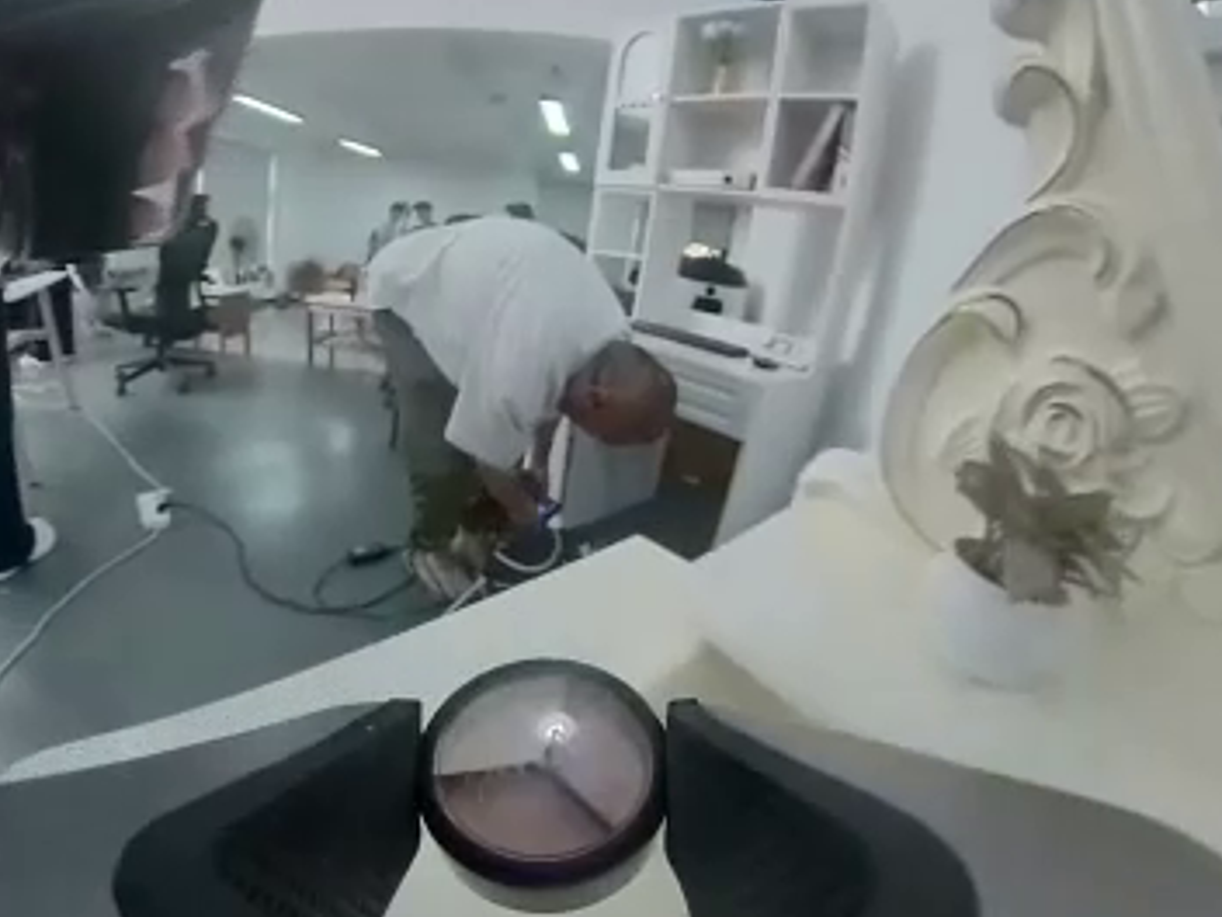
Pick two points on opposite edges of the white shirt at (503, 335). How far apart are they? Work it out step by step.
True size ≈ 47.2 cm
Edge pixels: (406, 238), (561, 393)
Apparent size = √((561 - 406)² + (393 - 238)²) = 219 px
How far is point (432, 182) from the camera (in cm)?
457.3
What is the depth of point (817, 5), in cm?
120.6
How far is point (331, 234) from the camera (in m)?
4.67
